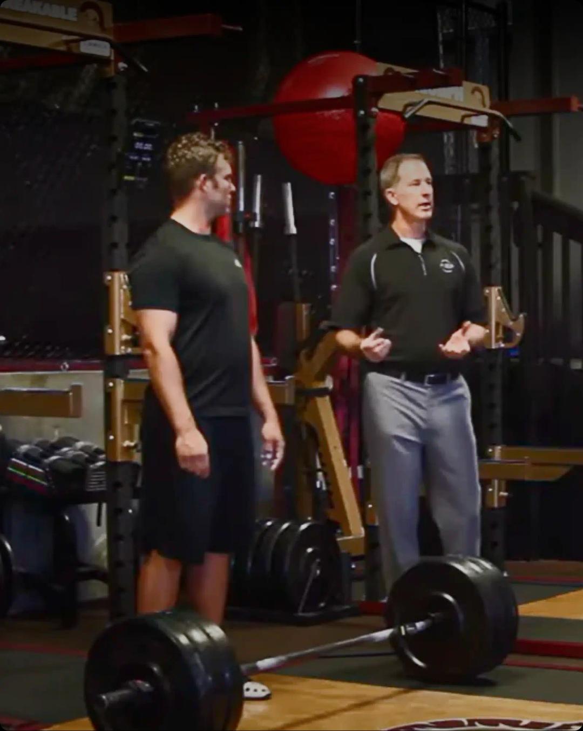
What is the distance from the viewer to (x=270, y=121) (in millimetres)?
11269

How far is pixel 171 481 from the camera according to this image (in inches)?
210

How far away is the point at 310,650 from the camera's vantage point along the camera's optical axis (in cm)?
568

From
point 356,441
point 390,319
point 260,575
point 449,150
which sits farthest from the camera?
point 449,150

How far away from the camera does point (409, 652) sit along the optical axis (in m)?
6.30

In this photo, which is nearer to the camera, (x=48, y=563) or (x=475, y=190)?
(x=48, y=563)

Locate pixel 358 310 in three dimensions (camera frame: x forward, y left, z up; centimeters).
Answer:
(677, -21, 17)

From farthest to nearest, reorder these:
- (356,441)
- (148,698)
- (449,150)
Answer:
1. (449,150)
2. (356,441)
3. (148,698)

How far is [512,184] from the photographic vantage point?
1084cm

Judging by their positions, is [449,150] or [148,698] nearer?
[148,698]

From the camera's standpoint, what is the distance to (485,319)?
7555 mm

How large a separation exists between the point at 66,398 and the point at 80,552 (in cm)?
206

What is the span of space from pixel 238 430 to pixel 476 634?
1127 millimetres

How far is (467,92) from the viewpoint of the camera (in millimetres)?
8530

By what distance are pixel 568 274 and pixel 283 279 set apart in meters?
1.46

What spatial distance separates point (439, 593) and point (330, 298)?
468cm

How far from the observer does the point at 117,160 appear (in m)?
6.88

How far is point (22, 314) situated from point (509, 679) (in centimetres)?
349

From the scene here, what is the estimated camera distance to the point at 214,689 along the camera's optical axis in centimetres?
491

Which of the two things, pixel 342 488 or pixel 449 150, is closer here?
pixel 342 488

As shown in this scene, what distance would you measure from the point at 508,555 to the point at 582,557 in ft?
1.30

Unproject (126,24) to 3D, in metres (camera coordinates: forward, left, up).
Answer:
(6.87, 0.52, 1.07)

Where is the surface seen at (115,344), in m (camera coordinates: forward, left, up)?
(6.76, 0.54, 0.06)
